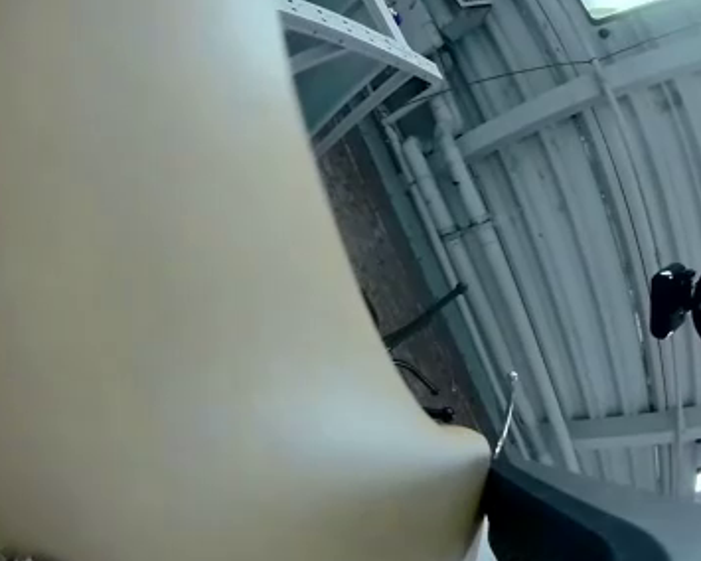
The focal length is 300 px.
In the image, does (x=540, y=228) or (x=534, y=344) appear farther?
(x=540, y=228)

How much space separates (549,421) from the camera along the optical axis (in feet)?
4.22

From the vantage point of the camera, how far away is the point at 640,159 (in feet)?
3.06

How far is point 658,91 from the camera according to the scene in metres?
0.79

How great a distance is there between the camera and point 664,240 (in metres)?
0.93

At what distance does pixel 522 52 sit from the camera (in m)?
1.19

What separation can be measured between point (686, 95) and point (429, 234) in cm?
144.9

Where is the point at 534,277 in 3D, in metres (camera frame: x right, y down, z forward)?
(1.047, -0.037, 1.500)

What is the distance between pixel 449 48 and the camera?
141.4cm

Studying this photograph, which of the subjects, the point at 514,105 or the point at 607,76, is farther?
the point at 514,105

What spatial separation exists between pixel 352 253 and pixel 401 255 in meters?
0.32

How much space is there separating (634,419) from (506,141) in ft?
6.22

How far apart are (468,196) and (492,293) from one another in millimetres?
512

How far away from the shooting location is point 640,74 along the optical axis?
0.72 metres

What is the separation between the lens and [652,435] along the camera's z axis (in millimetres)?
996

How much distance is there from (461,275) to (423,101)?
862 mm

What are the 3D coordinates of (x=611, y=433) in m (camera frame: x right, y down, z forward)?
(1.570, 0.967, 1.225)

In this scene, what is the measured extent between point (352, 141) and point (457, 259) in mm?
810

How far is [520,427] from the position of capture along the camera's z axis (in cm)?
147.5

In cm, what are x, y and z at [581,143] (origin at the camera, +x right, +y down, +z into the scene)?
(108.5, -73.9, 113.0)

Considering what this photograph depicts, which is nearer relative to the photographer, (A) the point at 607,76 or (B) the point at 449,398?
(A) the point at 607,76
